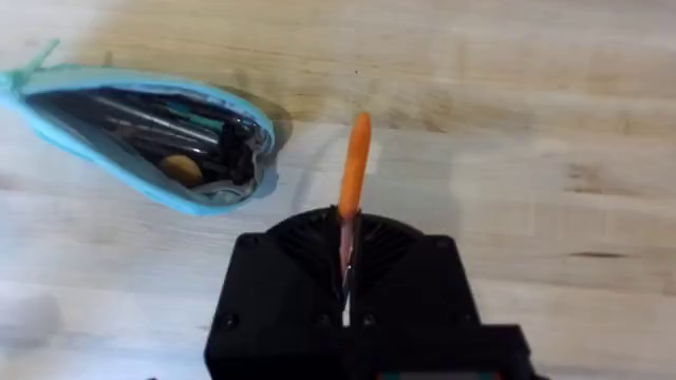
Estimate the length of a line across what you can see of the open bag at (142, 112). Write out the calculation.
Real span ≈ 8.6 cm
Edges: (123, 181), (153, 73)
Apparent span = √((153 − 123)² + (181 − 73)²) = 112 px
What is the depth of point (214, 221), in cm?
37.8
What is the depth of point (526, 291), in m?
0.378
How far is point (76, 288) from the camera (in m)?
0.382
